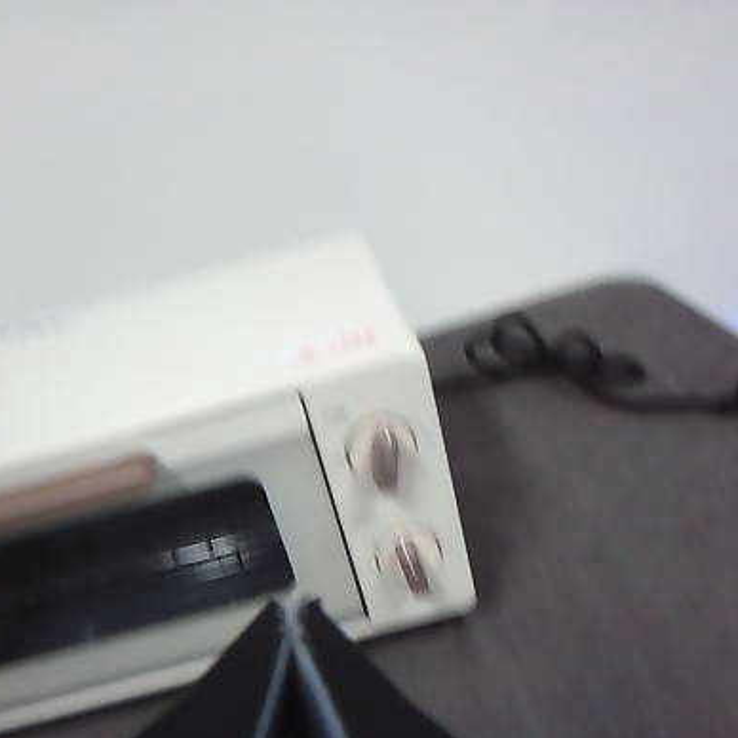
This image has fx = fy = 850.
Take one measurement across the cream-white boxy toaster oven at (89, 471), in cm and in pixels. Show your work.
True size ≈ 25.8 cm
Edge pixels: (51, 320), (147, 694)
Size in pixels = sqrt((147 - 51)^2 + (694 - 320)^2) = 386 px
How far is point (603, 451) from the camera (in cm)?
65.8
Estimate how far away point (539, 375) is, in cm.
77.9
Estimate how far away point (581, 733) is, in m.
0.46
